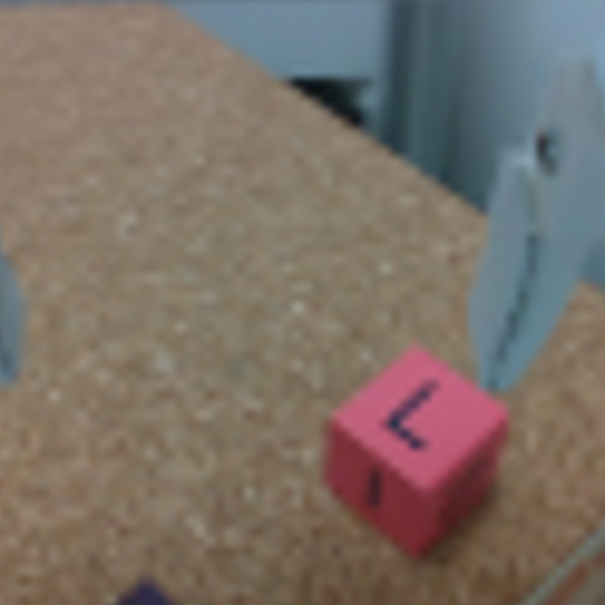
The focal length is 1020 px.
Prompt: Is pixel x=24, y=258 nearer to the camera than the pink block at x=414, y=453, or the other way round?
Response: The pink block at x=414, y=453

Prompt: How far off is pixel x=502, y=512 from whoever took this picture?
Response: Roughly 28.9 cm

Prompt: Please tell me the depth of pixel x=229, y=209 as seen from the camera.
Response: Roughly 37.3 cm

